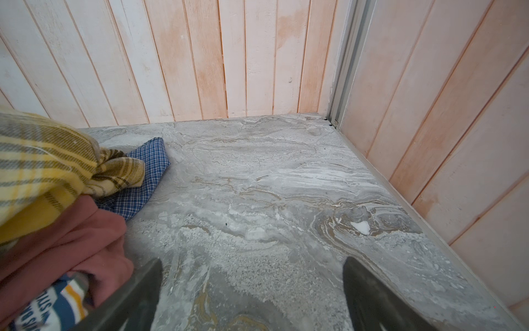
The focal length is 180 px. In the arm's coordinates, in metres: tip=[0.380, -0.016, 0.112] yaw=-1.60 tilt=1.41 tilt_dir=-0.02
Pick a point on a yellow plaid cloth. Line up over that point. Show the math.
Yellow plaid cloth: at (56, 166)
Where the gripper would land: below the image
Error right in the image ≈ -0.121 m
Error up in the image ≈ 0.047 m
Image right, in the arm's axes = (cos(yaw), sin(yaw)) = (cos(-1.60), sin(-1.60)) = (-0.029, -1.000)
Image up, in the arm's axes = (-sin(yaw), cos(yaw)) = (1.000, -0.029)
Move = error right × image right + error up × image up = -0.121 × (-0.029, -1.000) + 0.047 × (1.000, -0.029) = (0.051, 0.120) m
Target = tip + move = (0.380, -0.016) + (0.051, 0.120) = (0.431, 0.104) m
Distance to move = √(0.051² + 0.120²) = 0.130 m
Lined up before the move (within 0.02 m)? 0.130 ≥ 0.02, so no
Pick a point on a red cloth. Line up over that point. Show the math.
Red cloth: at (80, 244)
Where the gripper would land: below the image
Error right in the image ≈ -0.143 m
Error up in the image ≈ 0.041 m
Image right, in the arm's axes = (cos(yaw), sin(yaw)) = (cos(-1.60), sin(-1.60)) = (-0.029, -1.000)
Image up, in the arm's axes = (-sin(yaw), cos(yaw)) = (1.000, -0.029)
Move = error right × image right + error up × image up = -0.143 × (-0.029, -1.000) + 0.041 × (1.000, -0.029) = (0.045, 0.142) m
Target = tip + move = (0.380, -0.016) + (0.045, 0.142) = (0.425, 0.126) m
Distance to move = √(0.045² + 0.142²) = 0.149 m
Lined up before the move (within 0.02 m)? 0.149 ≥ 0.02, so no
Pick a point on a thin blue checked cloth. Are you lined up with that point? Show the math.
Thin blue checked cloth: at (125, 202)
Where the gripper would land: below the image
Error right in the image ≈ -0.165 m
Error up in the image ≈ 0.120 m
Image right, in the arm's axes = (cos(yaw), sin(yaw)) = (cos(-1.60), sin(-1.60)) = (-0.029, -1.000)
Image up, in the arm's axes = (-sin(yaw), cos(yaw)) = (1.000, -0.029)
Move = error right × image right + error up × image up = -0.165 × (-0.029, -1.000) + 0.120 × (1.000, -0.029) = (0.125, 0.162) m
Target = tip + move = (0.380, -0.016) + (0.125, 0.162) = (0.505, 0.146) m
Distance to move = √(0.125² + 0.162²) = 0.205 m
Lined up (within 0.02 m)? 0.205 ≥ 0.02, so no
